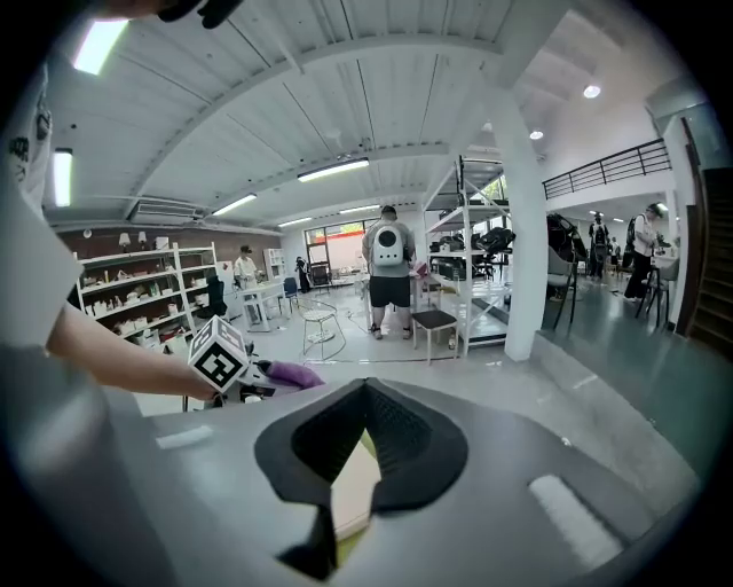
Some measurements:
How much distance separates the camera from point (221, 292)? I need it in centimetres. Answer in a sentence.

The range from the camera to point (221, 292) is 308 cm.

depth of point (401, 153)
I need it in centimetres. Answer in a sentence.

Point (401, 153) lies at roughly 234 cm from the camera.

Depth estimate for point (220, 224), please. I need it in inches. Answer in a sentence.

Looking through the camera, point (220, 224) is about 140 in away.

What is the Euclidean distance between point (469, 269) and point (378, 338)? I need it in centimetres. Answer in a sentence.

The estimated distance from point (378, 338) to point (469, 269) is 137 cm.

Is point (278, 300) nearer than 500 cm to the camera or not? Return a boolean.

True

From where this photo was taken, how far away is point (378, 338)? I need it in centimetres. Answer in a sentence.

Along the camera's viewing axis, point (378, 338) is 223 cm out.

